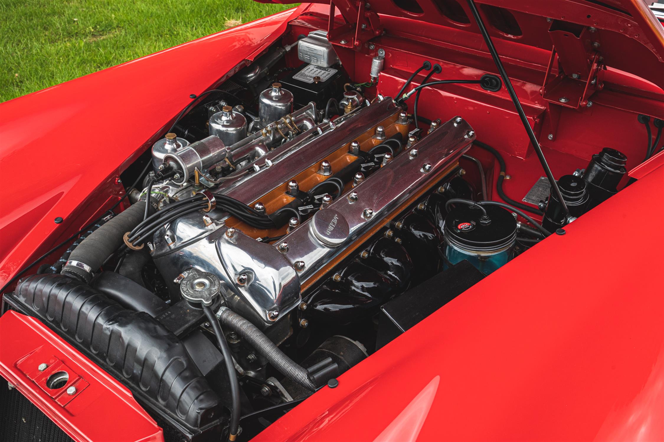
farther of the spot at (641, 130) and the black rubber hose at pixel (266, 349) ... spot at (641, 130)
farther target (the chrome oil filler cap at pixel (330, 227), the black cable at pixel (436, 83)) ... black cable
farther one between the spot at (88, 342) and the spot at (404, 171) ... spot at (404, 171)
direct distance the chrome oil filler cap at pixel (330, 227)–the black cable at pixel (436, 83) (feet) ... 1.8
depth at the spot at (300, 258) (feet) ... 4.7
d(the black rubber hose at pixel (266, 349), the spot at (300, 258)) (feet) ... 0.7
